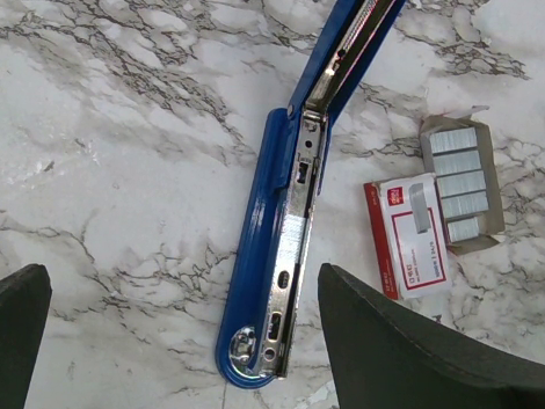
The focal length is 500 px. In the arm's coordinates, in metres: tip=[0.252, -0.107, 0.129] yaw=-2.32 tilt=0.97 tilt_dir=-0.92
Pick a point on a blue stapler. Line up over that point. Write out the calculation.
Blue stapler: pixel (240, 330)
Where the gripper would land: (138, 266)
Gap right in the picture ≈ 0.053 m
Gap up in the picture ≈ -0.034 m
Picture right, in the arm's axes = (cos(yaw), sin(yaw)) = (cos(-2.32), sin(-2.32)) = (-0.681, -0.732)
Picture up, in the arm's axes = (-sin(yaw), cos(yaw)) = (0.732, -0.681)
Move = gap right * picture right + gap up * picture up = 0.053 * (-0.681, -0.732) + (-0.034) * (0.732, -0.681) = (-0.061, -0.016) m
New position = tip + move = (0.252, -0.107) + (-0.061, -0.016) = (0.191, -0.123) m
Length of the move = sqrt((-0.061)^2 + (-0.016)^2) = 0.063 m
Lined up to begin with (within 0.02 m)? 0.063 >= 0.02, so no
